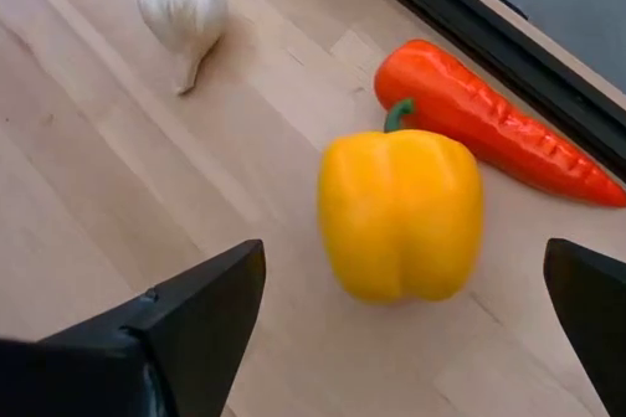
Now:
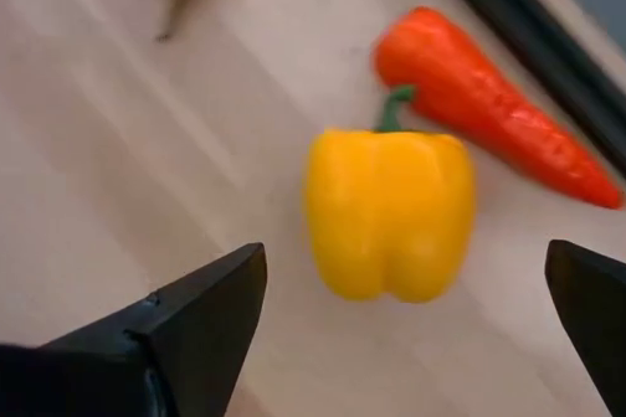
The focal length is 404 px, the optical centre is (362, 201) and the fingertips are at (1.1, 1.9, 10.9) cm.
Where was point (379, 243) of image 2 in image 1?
[393, 238]
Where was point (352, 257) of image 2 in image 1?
[366, 254]
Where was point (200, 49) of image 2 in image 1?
[218, 100]
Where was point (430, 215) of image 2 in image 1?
[441, 202]
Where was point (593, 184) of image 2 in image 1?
[593, 182]
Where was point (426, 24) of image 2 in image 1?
[418, 49]
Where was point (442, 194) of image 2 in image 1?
[450, 182]
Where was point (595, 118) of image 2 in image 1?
[584, 122]
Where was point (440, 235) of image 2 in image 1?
[453, 223]
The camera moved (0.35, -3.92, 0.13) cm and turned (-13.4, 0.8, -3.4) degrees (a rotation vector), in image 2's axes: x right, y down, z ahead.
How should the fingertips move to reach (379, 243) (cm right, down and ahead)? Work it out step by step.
Match in image 1: (393, 238)
Lens distortion: small
With the camera's turn undone = (393, 238) rotated by (13.4, -0.8, 3.4) degrees = (388, 145)
Disparity in y = 145 - 243 = -98 px
Pixels from centre = 145 - 201 = -56 px
Depth = (focal length × move down - pixels from centre × move ahead) / disparity = (404 × (-3.92) - (-56) × 0.13) / (-98) = (-1583.68 - (-7.28)) / (-98) = -1576.4 / (-98) = 16.1 cm
Right of the camera = (x - centre x) × depth / focal length = (379 - 362) × 16.1 / 404 = 0.7 cm
Down from the camera = (y - centre y) × depth / focal length = (243 - 201) × 16.1 / 404 = 1.7 cm
From the fingertips = (right, down, depth) - fingertips = (0.7, 1.7, 16.1) - (1.1, 1.9, 10.9) = (-0.4, -0.2, 5.2) cm
Would the fingertips close on that exact spot? no
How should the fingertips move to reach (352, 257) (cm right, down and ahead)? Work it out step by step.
Match in image 1: (366, 254)
Lens distortion: small
With the camera's turn undone = (366, 254) rotated by (13.4, -0.8, 3.4) degrees = (360, 159)
Disparity in y = 159 - 257 = -98 px
Pixels from centre = 159 - 201 = -42 px
Depth = (focal length × move down - pixels from centre × move ahead) / disparity = (404 × (-3.92) - (-42) × 0.13) / (-98) = (-1583.68 - (-5.46)) / (-98) = -1578.22 / (-98) = 16.1 cm
Right of the camera = (x - centre x) × depth / focal length = (352 - 362) × 16.1 / 404 = -0.4 cm
Down from the camera = (y - centre y) × depth / focal length = (257 - 201) × 16.1 / 404 = 2.2 cm
From the fingertips = (right, down, depth) - fingertips = (-0.4, 2.2, 16.1) - (1.1, 1.9, 10.9) = (-1.5, 0.3, 5.2) cm
Would the fingertips close on that exact spot? no
